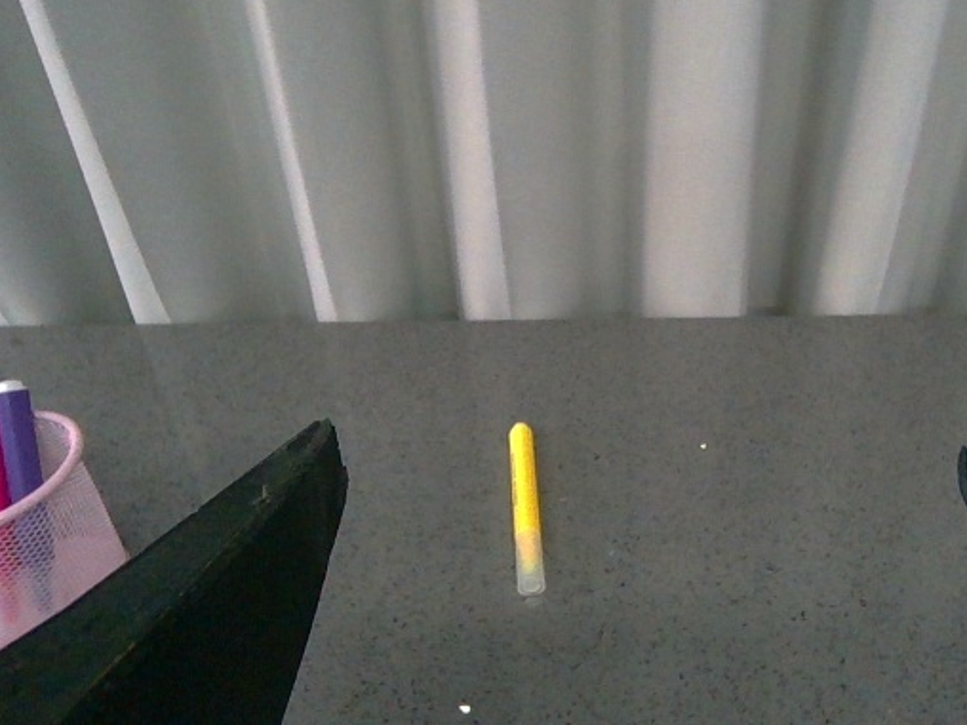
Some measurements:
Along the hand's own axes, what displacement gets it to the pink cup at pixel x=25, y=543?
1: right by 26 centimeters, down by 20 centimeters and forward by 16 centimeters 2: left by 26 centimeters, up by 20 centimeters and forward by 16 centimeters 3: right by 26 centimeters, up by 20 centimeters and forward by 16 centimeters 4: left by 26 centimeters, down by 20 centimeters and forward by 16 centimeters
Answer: 4: left by 26 centimeters, down by 20 centimeters and forward by 16 centimeters
